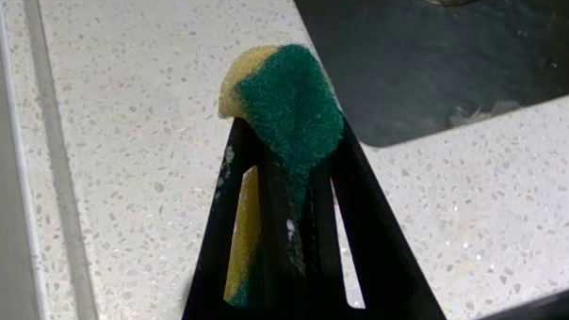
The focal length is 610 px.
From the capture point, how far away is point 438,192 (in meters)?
0.344

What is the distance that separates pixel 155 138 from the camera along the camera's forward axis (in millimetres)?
347

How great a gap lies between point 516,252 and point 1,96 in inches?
10.85

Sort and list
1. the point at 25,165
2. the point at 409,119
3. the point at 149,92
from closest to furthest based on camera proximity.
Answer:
the point at 25,165 → the point at 149,92 → the point at 409,119

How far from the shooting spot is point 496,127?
1.192ft

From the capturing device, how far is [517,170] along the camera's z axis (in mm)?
352

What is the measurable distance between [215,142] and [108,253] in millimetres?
86

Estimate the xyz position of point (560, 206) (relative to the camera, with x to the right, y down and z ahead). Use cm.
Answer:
(14.9, 2.5, 34.4)

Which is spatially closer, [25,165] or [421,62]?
[25,165]

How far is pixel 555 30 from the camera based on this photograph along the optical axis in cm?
68.9

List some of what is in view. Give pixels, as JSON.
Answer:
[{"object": "yellow-and-green sponge", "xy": [284, 108]}]

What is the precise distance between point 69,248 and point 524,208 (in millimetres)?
239

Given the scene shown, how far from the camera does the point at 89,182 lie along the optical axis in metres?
0.333

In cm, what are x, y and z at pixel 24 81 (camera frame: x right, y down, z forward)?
(-13.6, -4.1, 30.7)

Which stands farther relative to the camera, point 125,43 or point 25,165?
point 125,43

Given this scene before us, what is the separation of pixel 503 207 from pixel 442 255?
4.5 cm

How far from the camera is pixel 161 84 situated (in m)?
0.362

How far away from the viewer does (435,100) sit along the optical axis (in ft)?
2.104
